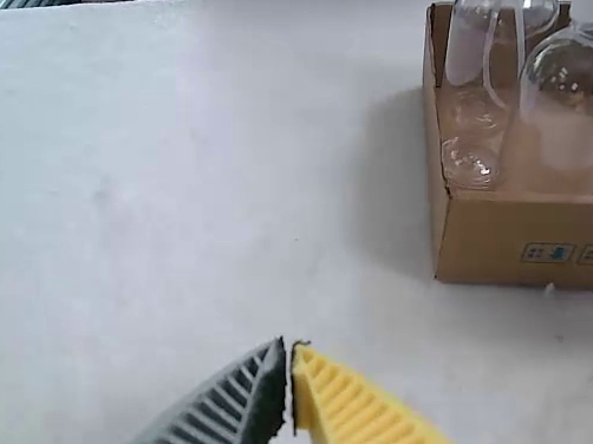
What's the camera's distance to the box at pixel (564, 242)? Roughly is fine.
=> 20 centimeters.
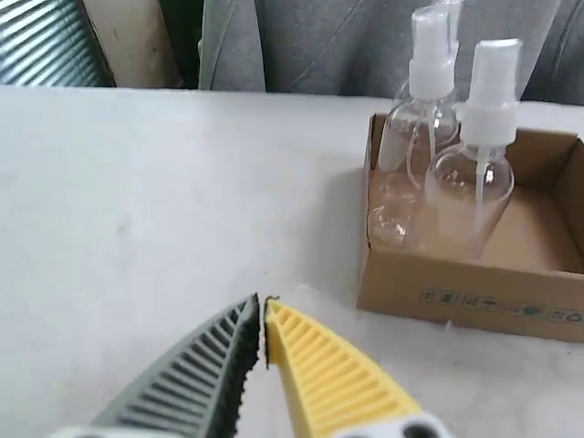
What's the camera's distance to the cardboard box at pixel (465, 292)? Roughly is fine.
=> 22 centimeters.
